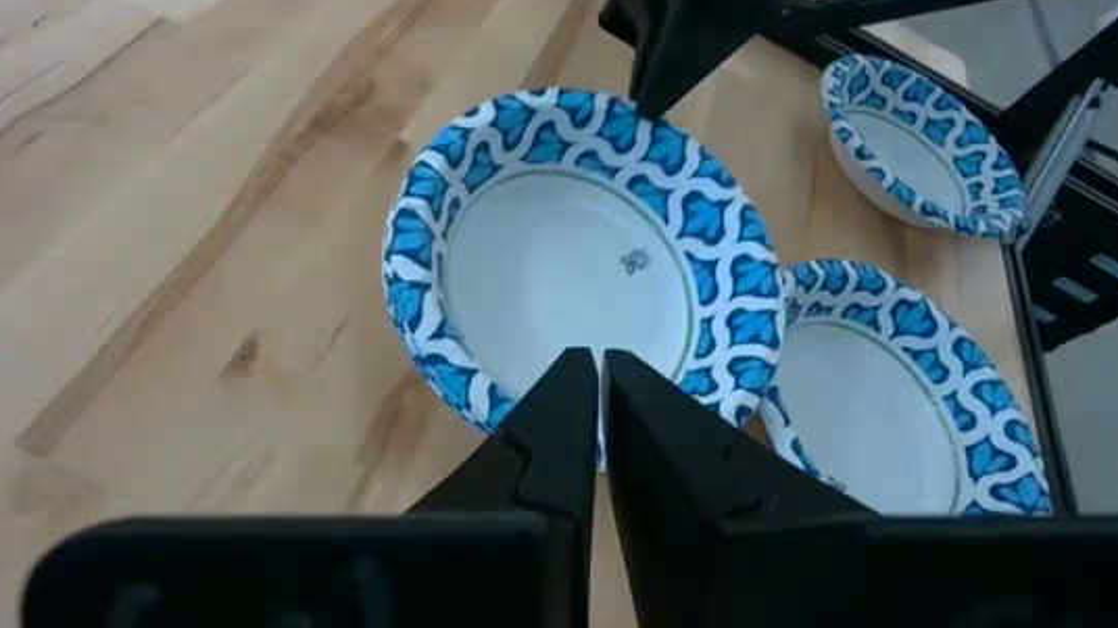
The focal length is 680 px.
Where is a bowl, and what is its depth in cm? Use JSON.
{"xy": [922, 159], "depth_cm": 57.1}
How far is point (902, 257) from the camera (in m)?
0.494
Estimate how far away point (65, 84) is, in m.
0.324
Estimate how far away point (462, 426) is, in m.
0.301
